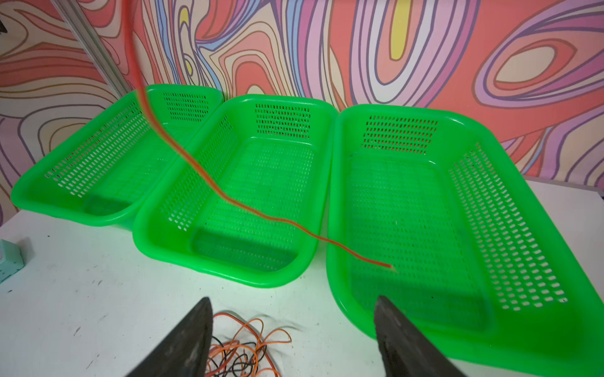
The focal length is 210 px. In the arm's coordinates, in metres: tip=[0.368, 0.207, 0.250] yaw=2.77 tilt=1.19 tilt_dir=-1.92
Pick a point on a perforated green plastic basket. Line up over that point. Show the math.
Perforated green plastic basket: at (435, 207)
Where the gripper would land: (301, 358)
Gap right in the picture: about 0.253 m
Gap up in the picture: about 0.199 m
Picture right, in the arm's axes = (cos(yaw), sin(yaw)) = (cos(2.77), sin(2.77)) = (-0.932, 0.363)
Picture up, in the arm's axes = (-sin(yaw), cos(yaw)) = (-0.363, -0.932)
Move = gap right * picture right + gap up * picture up = 0.253 * (-0.932, 0.363) + 0.199 * (-0.363, -0.932) = (-0.308, -0.094) m
Target = tip + move = (0.368, 0.207) + (-0.308, -0.094) = (0.060, 0.113) m
Distance to move = sqrt((-0.308)^2 + (-0.094)^2) = 0.322 m
Already lined up (within 0.02 m)? 0.322 >= 0.02, so no
